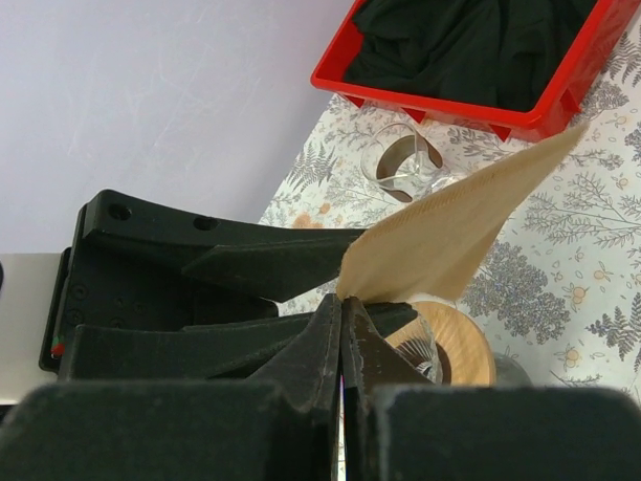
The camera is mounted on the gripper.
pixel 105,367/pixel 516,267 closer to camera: Pixel 105,367.
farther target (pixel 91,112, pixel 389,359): Pixel 91,112.
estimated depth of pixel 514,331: 44.7cm.
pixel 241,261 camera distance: 19.2cm.
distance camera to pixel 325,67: 74.9cm.
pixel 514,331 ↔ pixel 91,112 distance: 65.7cm.
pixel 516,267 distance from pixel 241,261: 36.8cm.
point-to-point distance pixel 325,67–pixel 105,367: 68.6cm.
